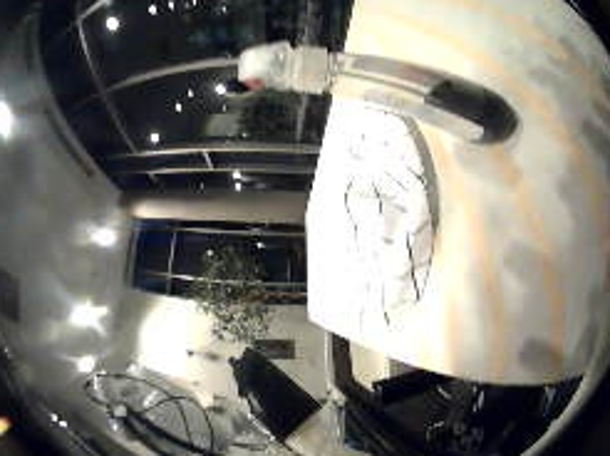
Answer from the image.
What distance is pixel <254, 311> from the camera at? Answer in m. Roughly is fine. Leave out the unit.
2.4
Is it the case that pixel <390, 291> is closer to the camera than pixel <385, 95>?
Nope.
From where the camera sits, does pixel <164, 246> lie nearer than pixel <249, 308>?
Nope.
